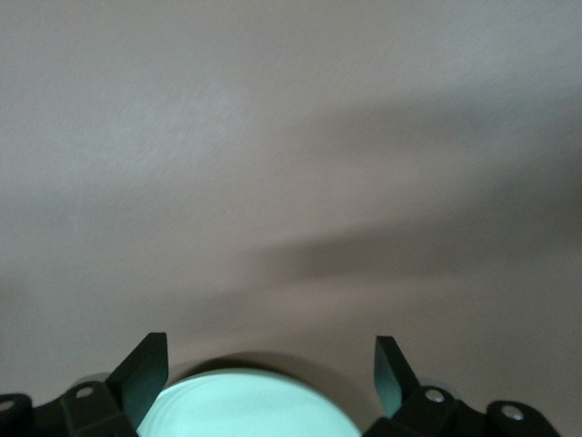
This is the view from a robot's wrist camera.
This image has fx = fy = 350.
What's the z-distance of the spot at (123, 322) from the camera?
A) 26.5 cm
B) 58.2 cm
A)
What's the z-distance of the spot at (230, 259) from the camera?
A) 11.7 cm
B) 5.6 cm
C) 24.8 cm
C)
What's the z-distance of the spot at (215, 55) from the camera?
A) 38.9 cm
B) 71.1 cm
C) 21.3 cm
C)
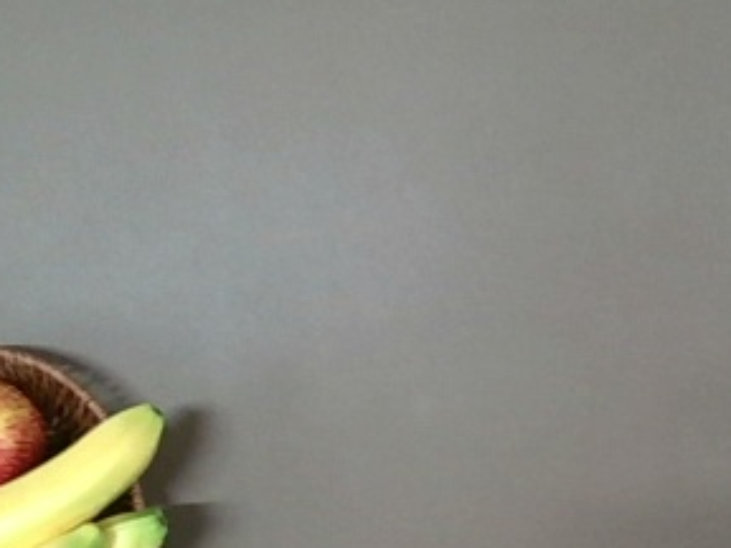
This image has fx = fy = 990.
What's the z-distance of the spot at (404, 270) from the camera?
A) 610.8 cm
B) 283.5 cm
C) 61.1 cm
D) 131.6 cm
C)
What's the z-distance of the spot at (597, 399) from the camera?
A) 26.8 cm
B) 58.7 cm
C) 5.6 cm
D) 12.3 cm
B)
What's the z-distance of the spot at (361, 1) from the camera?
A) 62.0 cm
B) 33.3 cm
A)
